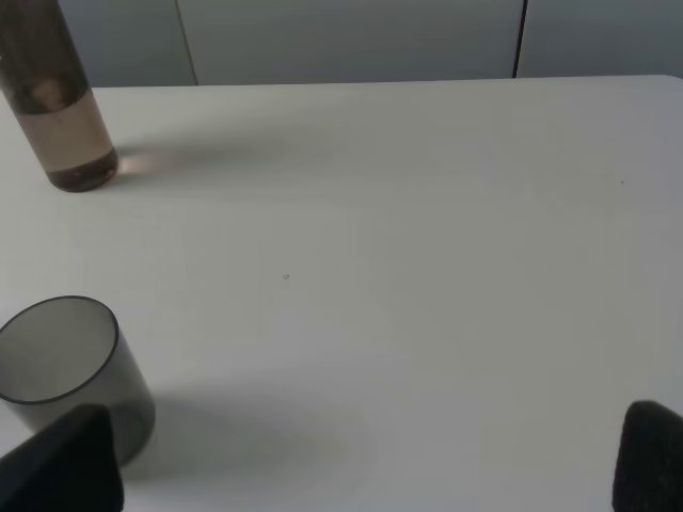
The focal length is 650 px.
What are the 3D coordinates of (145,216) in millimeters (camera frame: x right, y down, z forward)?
(-163, -34, 536)

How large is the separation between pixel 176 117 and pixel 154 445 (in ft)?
1.254

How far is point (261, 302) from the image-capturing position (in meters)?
0.450

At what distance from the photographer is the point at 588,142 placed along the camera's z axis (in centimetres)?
58.0

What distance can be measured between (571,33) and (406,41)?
0.186 meters

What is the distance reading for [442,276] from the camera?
460 mm

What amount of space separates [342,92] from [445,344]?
354 mm

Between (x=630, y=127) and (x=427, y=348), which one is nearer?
(x=427, y=348)

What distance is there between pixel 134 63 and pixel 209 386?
580 mm

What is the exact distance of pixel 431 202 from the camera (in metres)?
0.527

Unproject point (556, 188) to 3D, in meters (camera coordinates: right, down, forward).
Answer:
(0.173, -0.056, 0.531)

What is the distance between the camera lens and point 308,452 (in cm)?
36.2

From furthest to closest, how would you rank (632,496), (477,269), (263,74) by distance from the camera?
1. (263,74)
2. (477,269)
3. (632,496)

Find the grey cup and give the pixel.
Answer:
(65, 367)

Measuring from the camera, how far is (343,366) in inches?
15.95

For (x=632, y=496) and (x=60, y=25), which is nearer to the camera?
(x=632, y=496)

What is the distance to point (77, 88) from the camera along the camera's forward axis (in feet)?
1.730

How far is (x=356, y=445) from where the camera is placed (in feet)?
1.195
